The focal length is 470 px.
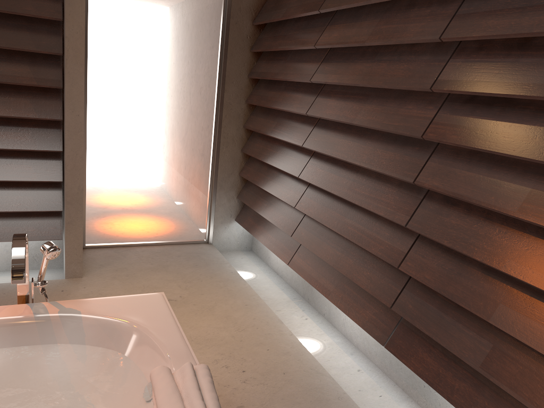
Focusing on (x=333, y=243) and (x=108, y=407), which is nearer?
(x=108, y=407)

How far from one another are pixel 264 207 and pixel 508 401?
81.0 inches

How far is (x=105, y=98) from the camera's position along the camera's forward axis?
3.23 m

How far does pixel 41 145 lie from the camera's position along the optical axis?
2.83 metres

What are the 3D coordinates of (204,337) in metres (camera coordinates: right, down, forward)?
(-0.35, 0.69, 2.42)

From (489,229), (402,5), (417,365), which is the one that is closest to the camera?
(489,229)

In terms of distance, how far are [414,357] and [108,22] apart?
2746 mm

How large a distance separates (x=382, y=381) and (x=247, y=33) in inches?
100.0

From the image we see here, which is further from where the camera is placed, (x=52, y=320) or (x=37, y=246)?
(x=37, y=246)

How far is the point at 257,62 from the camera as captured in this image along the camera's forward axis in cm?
355

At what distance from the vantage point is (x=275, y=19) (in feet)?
10.2

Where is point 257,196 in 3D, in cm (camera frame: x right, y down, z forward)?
(-11, -5, 353)

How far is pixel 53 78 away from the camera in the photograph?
9.09 feet

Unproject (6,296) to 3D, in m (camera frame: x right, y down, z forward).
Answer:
(-1.48, 0.51, 2.61)

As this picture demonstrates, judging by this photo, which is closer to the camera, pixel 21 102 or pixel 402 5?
pixel 402 5

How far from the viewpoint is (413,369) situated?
1959 millimetres

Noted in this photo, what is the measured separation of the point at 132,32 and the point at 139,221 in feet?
4.40

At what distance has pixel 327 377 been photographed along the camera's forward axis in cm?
220

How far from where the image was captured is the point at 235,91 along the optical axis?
3.56m

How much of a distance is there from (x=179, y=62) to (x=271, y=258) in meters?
1.59

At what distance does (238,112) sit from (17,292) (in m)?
2.35

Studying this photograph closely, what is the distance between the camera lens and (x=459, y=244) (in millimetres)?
1744

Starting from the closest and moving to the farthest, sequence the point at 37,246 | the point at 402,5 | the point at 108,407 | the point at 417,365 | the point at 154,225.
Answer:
the point at 108,407 → the point at 417,365 → the point at 402,5 → the point at 37,246 → the point at 154,225
